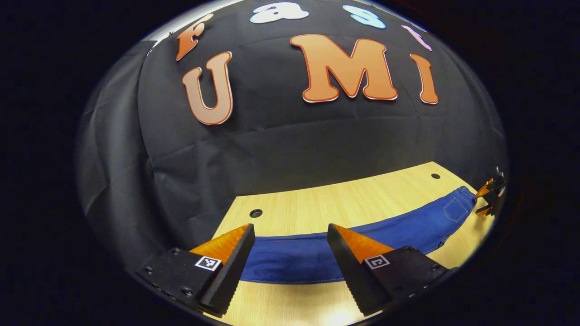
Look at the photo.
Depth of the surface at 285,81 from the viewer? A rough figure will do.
37 centimeters
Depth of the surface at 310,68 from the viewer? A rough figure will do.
34 centimeters
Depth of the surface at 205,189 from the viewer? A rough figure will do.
58 centimeters
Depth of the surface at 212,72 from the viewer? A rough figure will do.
34 centimeters
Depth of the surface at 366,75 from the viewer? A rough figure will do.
33 centimeters
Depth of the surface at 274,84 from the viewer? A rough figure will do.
38 centimeters
